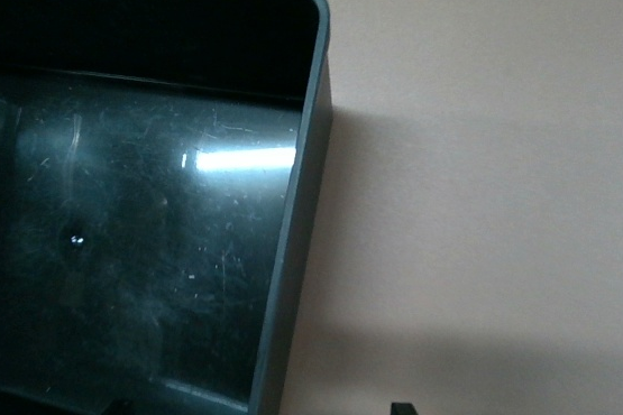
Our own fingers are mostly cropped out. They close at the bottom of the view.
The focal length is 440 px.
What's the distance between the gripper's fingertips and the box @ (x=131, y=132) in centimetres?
About 21 centimetres
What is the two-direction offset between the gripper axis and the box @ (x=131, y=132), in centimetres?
Left 10 centimetres, up 13 centimetres
